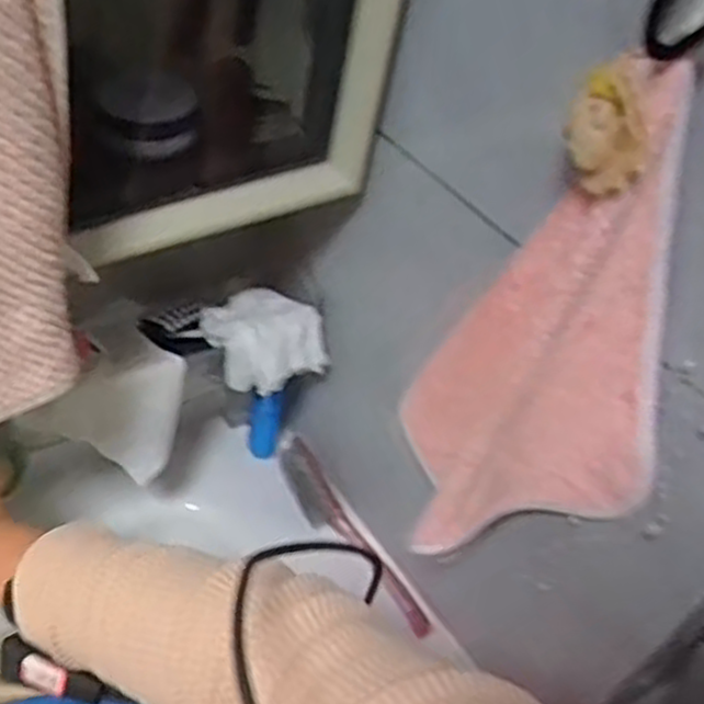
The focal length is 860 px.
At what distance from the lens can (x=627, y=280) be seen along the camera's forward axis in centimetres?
51.2

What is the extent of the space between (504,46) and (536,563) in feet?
1.126

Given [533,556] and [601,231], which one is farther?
[533,556]

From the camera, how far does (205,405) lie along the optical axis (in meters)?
0.909

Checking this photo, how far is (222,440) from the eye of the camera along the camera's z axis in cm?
90.0

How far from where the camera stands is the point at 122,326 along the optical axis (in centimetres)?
75.8

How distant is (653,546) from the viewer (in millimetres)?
549

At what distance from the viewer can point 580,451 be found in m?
0.573

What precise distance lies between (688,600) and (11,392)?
0.424 metres

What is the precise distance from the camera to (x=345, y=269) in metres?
0.789

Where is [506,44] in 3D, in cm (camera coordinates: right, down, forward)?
(8.2, -17.2, 56.9)

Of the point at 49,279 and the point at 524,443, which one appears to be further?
the point at 524,443

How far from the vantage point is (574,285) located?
50.6 centimetres

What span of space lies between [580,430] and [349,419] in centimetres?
32.1

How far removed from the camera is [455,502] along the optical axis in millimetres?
587

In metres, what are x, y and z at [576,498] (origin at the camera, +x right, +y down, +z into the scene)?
(0.141, 0.098, 0.589)

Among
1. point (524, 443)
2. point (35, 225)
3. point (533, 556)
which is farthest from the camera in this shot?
point (533, 556)

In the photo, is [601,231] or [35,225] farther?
[601,231]

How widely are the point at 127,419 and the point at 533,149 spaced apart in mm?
344

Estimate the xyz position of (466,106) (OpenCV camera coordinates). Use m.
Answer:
(0.065, -0.148, 0.607)

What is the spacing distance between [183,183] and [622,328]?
470mm

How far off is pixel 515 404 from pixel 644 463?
0.080 metres

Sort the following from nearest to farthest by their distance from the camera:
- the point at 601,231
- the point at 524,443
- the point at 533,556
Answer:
the point at 601,231 → the point at 524,443 → the point at 533,556
